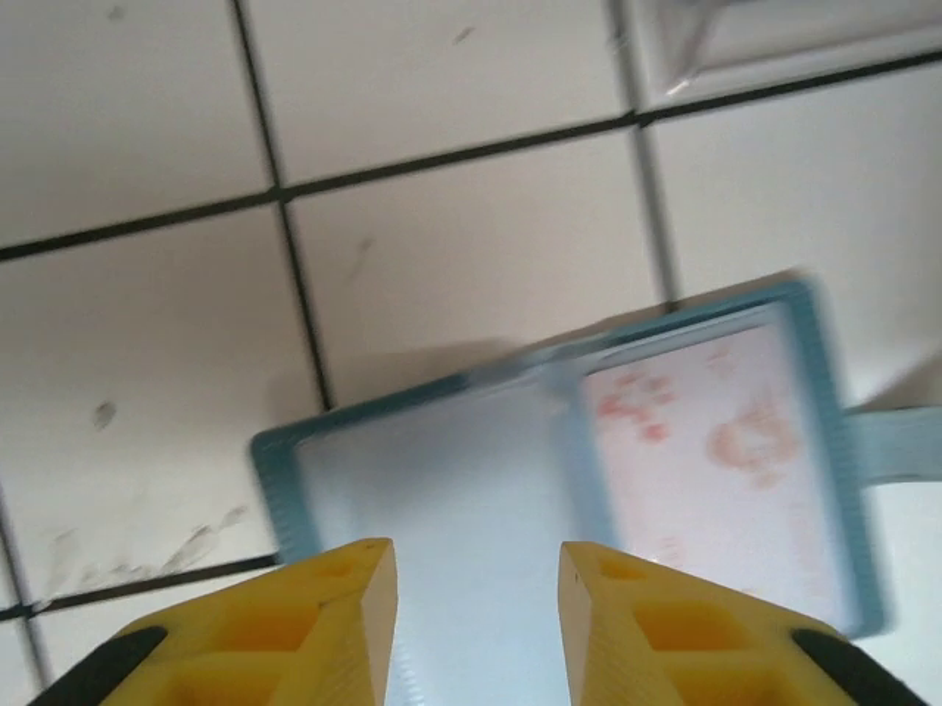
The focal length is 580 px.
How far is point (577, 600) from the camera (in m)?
0.078
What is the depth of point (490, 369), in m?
0.163
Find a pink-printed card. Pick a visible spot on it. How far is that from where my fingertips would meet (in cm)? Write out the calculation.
Where the fingertips would meet: pixel (476, 568), depth ≈ 9.4 cm
Pink-printed card: pixel (717, 493), depth ≈ 16.3 cm
Forward = object depth - fingertip depth = 16.3 - 9.4 = 6.9 cm
Right of the fingertips ≈ 6.9 cm
Down from the fingertips ≈ 0.4 cm
Total distance = √(forward² + right² + down²) = √(6.9² + 6.9² + 0.4²) = 9.8 cm
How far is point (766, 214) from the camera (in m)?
0.160
